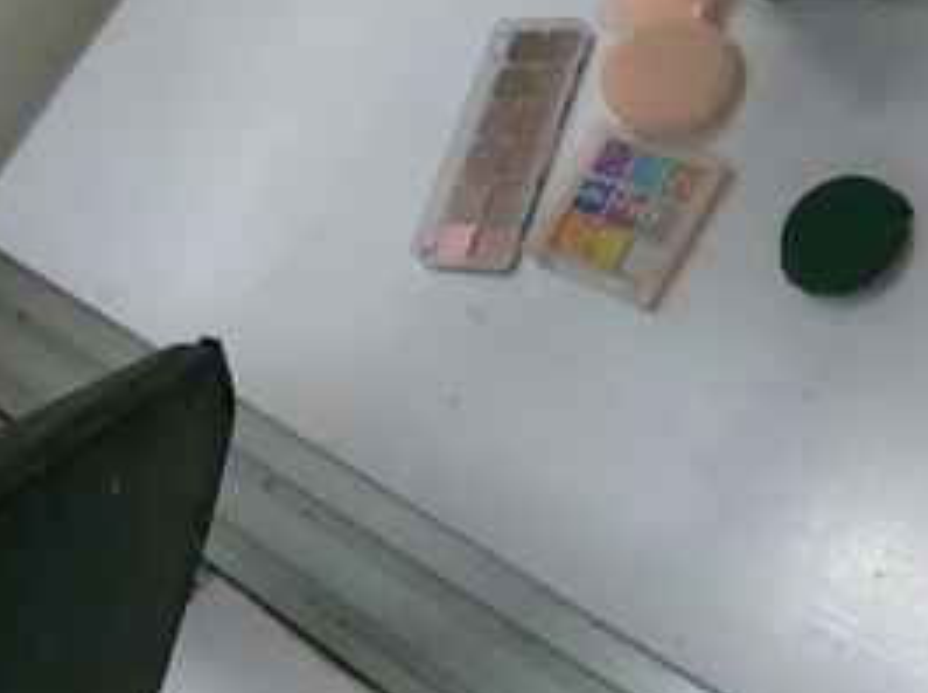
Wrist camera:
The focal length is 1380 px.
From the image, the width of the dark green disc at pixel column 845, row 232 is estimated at 51 millimeters.
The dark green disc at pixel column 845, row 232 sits 533 millimeters from the camera.
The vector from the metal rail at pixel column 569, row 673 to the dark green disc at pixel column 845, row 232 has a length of 195 millimeters.
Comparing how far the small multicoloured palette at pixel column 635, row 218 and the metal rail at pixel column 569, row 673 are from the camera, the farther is the small multicoloured palette.
